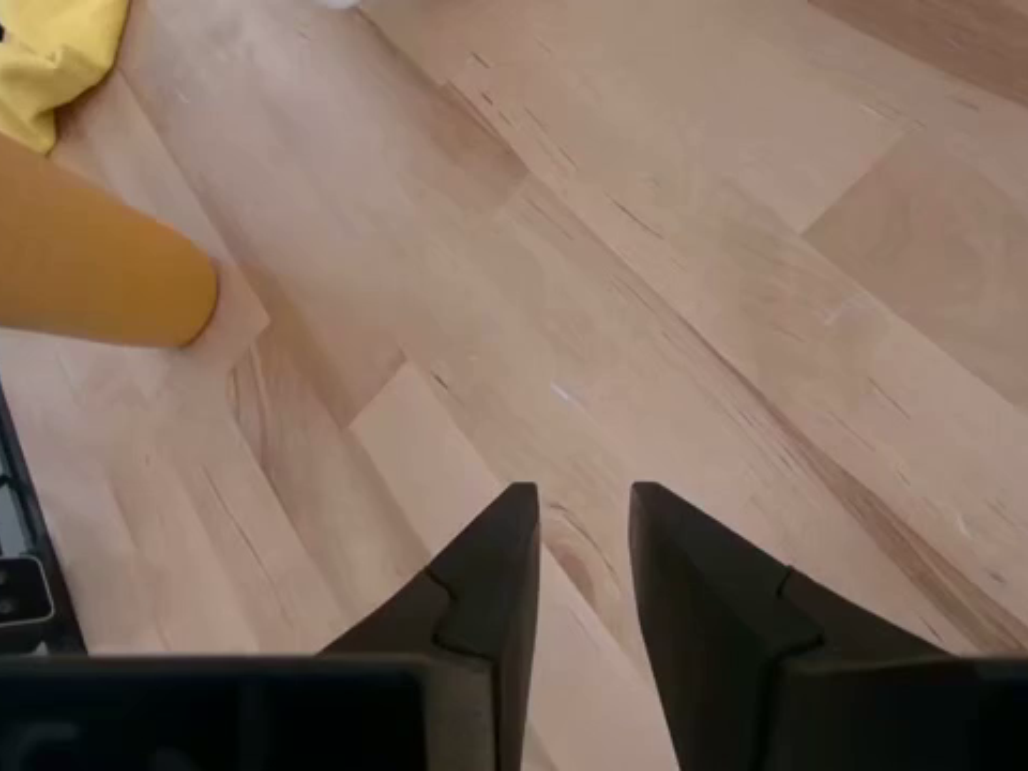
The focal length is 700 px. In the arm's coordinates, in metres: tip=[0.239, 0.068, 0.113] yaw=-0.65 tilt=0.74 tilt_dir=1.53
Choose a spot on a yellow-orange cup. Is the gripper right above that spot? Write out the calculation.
Yellow-orange cup: at (3, 247)
Going straight down, the gripper lands at: (753, 531)
Gap right in the picture ≈ -0.256 m
Gap up in the picture ≈ 0.109 m
Picture right, in the arm's axes = (cos(yaw), sin(yaw)) = (cos(-0.65), sin(-0.65)) = (0.796, -0.605)
Picture up, in the arm's axes = (-sin(yaw), cos(yaw)) = (0.605, 0.796)
Move = gap right × picture right + gap up × picture up = -0.256 × (0.796, -0.605) + 0.109 × (0.605, 0.796) = (-0.138, 0.242) m
Goal = tip + move = (0.239, 0.068) + (-0.138, 0.242) = (0.101, 0.310) m
Length of the move = √((-0.138)² + 0.242²) = 0.279 m
Lined up (within 0.02 m)? 0.279 ≥ 0.02, so no
